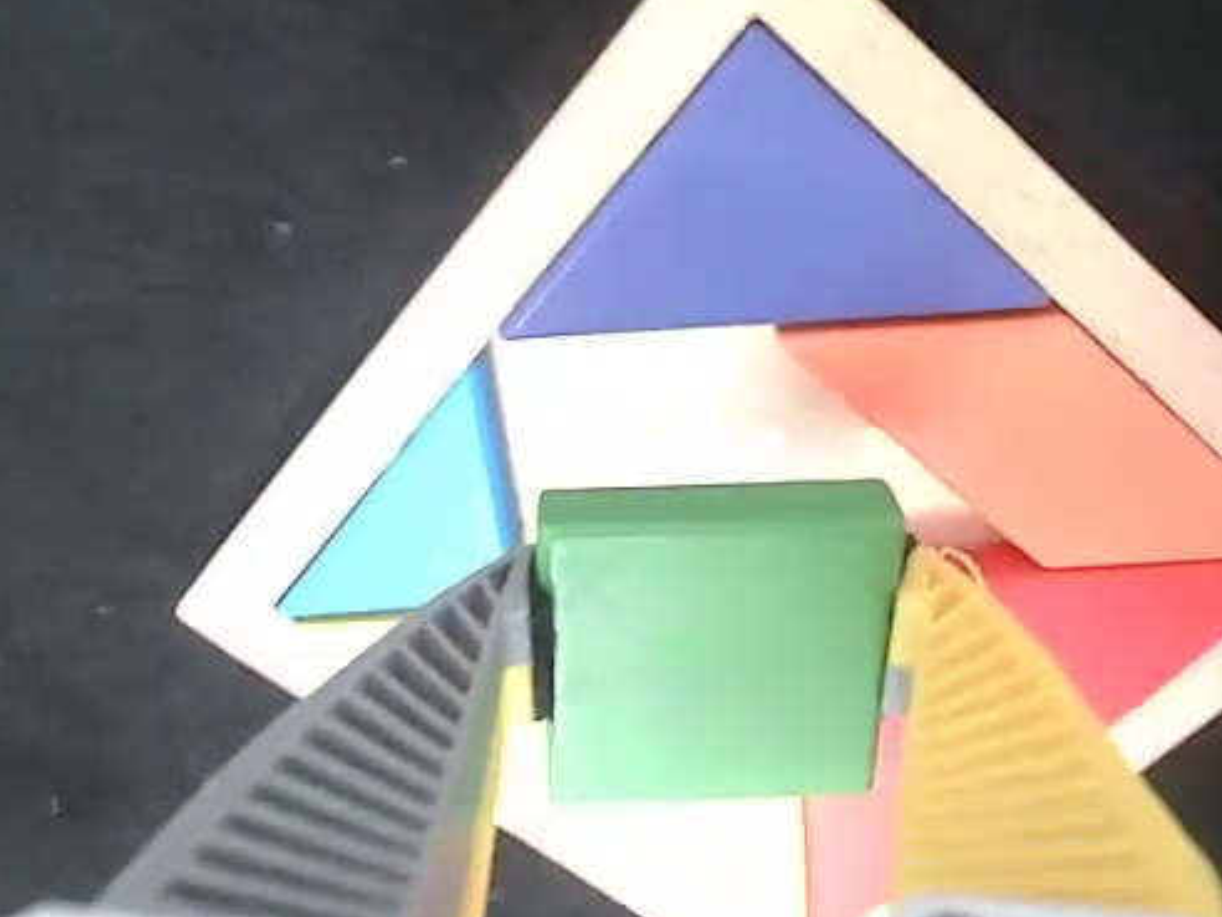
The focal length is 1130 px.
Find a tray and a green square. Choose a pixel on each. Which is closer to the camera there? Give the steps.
Tray: at (495, 267), depth ≈ 13.7 cm
Green square: at (716, 664), depth ≈ 11.7 cm
Compare the depths: 11.7 < 13.7
Closer: green square
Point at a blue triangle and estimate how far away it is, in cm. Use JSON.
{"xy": [766, 205], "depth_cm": 13.0}
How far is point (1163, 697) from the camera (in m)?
0.157
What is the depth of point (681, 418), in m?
0.145
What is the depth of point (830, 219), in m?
0.130
